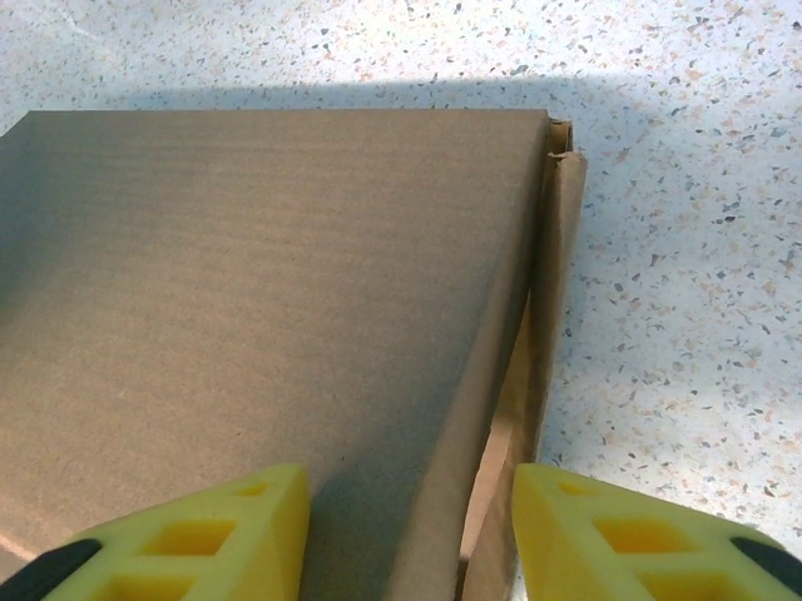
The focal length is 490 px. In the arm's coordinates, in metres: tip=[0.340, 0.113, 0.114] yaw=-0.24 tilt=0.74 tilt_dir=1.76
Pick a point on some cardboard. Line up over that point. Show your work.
Cardboard: at (241, 293)
Where the gripper would land: (418, 484)
Gap right in the picture ≈ -0.058 m
Gap up in the picture ≈ 0.047 m
Picture right, in the arm's axes = (cos(yaw), sin(yaw)) = (cos(-0.24), sin(-0.24)) = (0.971, -0.238)
Picture up, in the arm's axes = (-sin(yaw), cos(yaw)) = (0.238, 0.971)
Move = gap right × picture right + gap up × picture up = -0.058 × (0.971, -0.238) + 0.047 × (0.238, 0.971) = (-0.045, 0.059) m
Target = tip + move = (0.340, 0.113) + (-0.045, 0.059) = (0.295, 0.172) m
Length of the move = √((-0.045)² + 0.059²) = 0.074 m
Lined up before the move (within 0.02 m)? 0.074 ≥ 0.02, so no
